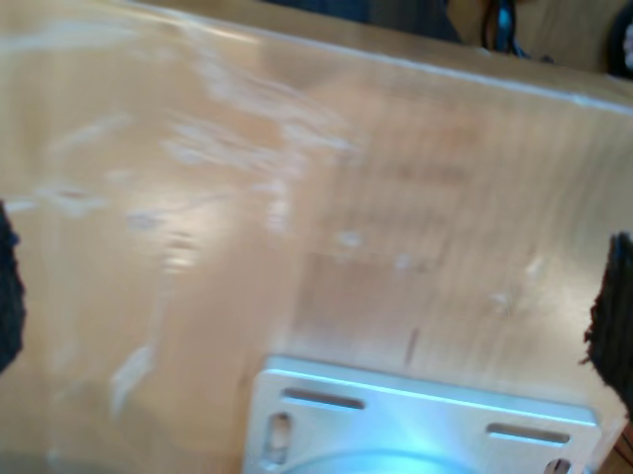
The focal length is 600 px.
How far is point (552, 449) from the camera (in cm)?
23.0
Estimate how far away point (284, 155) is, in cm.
18.9
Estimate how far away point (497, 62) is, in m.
0.183
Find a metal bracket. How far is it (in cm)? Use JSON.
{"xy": [415, 416], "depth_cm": 22.4}
